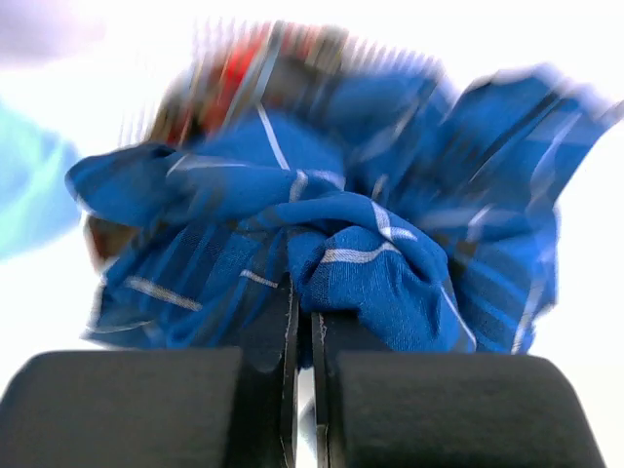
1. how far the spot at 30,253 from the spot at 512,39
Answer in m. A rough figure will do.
Going straight from the spot at 30,253 to the spot at 512,39 covers 0.51 metres.
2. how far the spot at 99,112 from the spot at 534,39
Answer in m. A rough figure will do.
Going straight from the spot at 99,112 to the spot at 534,39 covers 0.46 metres.
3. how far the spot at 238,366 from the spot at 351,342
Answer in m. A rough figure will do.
Going straight from the spot at 238,366 to the spot at 351,342 covers 0.05 metres.
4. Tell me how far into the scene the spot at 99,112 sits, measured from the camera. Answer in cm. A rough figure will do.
The spot at 99,112 sits 36 centimetres from the camera.
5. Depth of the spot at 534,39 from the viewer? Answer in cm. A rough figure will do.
Along the camera's viewing axis, the spot at 534,39 is 41 centimetres out.
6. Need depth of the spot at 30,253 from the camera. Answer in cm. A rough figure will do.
The spot at 30,253 is at a depth of 31 centimetres.
